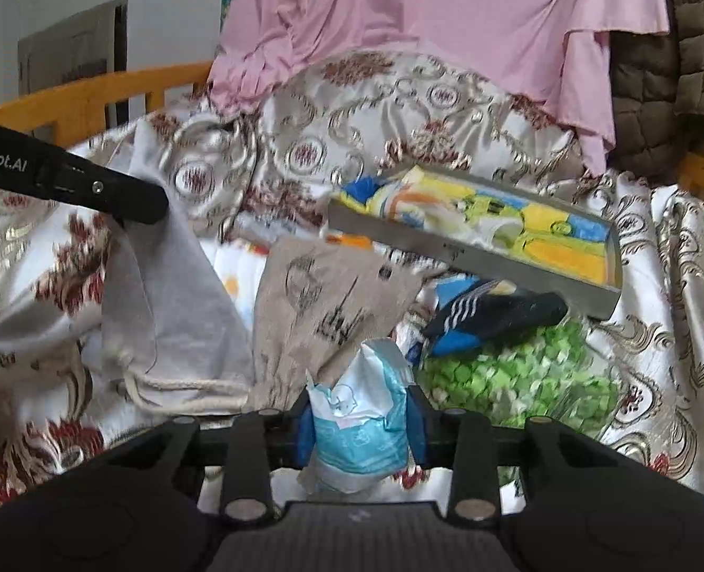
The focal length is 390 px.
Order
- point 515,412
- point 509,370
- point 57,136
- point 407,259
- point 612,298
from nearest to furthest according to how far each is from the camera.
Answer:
point 515,412 → point 509,370 → point 612,298 → point 407,259 → point 57,136

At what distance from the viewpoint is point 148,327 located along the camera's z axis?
0.195 m

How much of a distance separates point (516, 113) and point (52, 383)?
0.775 metres

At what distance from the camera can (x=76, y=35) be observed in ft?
3.720

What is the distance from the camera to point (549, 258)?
448 millimetres

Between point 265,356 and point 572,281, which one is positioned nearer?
point 265,356

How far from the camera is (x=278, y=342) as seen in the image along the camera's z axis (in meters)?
0.225

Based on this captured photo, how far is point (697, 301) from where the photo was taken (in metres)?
0.287

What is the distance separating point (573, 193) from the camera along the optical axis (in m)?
0.611

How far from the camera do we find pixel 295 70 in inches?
36.61

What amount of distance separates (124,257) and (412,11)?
1.055m

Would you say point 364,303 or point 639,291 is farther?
point 639,291

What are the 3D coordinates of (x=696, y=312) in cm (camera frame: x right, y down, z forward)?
(34.0, 2.1, 27.5)

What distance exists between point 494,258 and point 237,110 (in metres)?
0.625

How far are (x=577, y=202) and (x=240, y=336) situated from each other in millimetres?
651

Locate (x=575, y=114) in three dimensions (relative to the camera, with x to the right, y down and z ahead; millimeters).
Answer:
(459, -362, 659)

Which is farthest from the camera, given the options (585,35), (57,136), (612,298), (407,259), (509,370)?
(585,35)

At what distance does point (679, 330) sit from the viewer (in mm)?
287

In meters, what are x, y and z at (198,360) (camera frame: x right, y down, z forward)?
(-0.089, 0.042, 0.211)

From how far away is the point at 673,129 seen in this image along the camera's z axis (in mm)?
532

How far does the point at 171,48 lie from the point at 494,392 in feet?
5.135

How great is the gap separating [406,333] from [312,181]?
1.172 feet

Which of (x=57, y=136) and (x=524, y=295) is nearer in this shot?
(x=524, y=295)
